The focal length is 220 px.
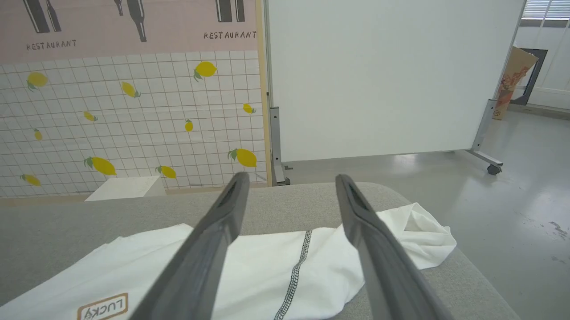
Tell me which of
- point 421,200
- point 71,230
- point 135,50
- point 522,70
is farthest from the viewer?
point 522,70

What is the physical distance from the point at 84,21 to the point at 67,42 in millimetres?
95

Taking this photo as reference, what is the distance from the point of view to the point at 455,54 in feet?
3.145

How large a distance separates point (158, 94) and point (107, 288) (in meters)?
0.718

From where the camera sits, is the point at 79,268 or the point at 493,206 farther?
the point at 493,206

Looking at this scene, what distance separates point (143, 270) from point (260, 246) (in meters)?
0.138

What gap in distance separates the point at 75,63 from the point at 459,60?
5.066 ft

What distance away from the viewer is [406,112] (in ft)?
3.495

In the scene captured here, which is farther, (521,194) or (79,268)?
(521,194)

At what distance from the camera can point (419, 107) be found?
106.1 cm

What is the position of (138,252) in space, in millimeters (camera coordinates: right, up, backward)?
(-179, -115, -262)

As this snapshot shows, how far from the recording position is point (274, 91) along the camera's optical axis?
965 millimetres

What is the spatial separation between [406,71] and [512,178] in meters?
0.773

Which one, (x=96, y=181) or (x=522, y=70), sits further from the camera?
(x=522, y=70)

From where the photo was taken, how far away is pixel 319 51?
2.975ft

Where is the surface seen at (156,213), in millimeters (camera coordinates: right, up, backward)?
(-227, -96, -382)

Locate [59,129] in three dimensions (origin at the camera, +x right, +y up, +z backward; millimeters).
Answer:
(-855, 115, -793)

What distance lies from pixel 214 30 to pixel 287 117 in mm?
461

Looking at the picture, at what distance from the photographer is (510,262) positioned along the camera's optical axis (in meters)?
0.653

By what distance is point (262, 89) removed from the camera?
0.793m

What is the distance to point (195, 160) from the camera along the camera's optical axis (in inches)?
35.55

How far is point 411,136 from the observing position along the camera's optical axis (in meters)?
1.130

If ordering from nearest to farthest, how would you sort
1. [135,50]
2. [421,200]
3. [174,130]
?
[135,50], [174,130], [421,200]
